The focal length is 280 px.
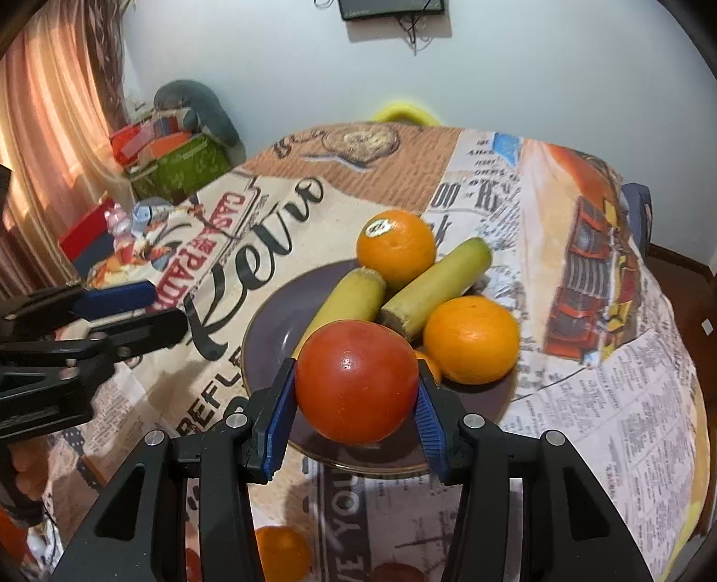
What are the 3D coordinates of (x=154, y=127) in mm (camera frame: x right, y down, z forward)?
(-1045, -859, 999)

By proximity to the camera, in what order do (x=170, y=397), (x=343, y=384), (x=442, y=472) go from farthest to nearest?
(x=170, y=397)
(x=343, y=384)
(x=442, y=472)

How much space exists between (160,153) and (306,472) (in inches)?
58.13

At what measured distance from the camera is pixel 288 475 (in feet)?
0.477

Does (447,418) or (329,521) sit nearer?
(447,418)

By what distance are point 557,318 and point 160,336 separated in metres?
0.272

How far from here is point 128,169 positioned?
106.5cm

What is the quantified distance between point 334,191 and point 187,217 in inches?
8.35

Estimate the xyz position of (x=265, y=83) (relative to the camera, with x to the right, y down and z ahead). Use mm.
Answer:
(-433, -995, 1039)

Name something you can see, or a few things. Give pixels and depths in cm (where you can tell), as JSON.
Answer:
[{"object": "loose tangerine", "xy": [282, 554]}, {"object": "red tomato", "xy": [356, 380], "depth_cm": 9.0}, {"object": "dark purple plate", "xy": [277, 334], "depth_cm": 20.7}]

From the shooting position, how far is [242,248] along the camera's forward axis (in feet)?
0.966

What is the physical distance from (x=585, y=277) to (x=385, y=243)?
0.203 meters

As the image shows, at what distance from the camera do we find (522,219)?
10.84 inches

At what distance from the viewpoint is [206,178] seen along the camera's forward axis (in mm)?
1277

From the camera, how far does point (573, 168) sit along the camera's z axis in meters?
0.301

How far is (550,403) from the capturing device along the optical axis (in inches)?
5.87

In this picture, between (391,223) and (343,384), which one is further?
(391,223)

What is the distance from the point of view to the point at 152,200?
1.829 feet
